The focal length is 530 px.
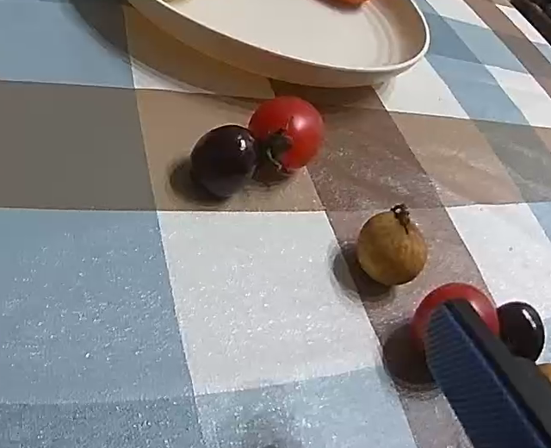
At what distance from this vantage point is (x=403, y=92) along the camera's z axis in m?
0.289

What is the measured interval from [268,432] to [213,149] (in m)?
0.094

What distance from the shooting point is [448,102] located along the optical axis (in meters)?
0.303

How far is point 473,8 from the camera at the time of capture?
453mm

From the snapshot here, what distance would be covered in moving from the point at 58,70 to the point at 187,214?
8.7 centimetres

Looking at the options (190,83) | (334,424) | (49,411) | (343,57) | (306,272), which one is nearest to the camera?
(49,411)

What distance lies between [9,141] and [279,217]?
0.102 metres

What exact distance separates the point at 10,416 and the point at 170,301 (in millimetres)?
59

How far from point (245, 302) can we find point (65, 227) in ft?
0.204

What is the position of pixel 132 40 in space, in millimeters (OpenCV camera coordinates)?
(-66, -85, 231)

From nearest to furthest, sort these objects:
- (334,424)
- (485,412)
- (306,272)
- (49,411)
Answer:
(485,412) → (49,411) → (334,424) → (306,272)

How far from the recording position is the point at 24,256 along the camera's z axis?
0.482ft

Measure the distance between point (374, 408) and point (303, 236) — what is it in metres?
0.068

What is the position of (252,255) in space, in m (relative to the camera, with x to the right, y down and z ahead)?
(-0.008, 0.011, 0.180)

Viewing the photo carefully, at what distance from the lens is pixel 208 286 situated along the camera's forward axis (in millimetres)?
167

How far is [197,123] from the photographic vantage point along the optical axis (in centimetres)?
21.1

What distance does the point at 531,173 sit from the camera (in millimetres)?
290

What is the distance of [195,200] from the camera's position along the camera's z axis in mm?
186

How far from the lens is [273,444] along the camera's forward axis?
14.2cm

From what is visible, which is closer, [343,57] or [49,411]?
[49,411]

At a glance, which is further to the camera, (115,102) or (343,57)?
(343,57)

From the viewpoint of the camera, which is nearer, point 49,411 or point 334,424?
point 49,411

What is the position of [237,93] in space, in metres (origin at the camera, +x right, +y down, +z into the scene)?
(-0.017, -0.059, 0.234)
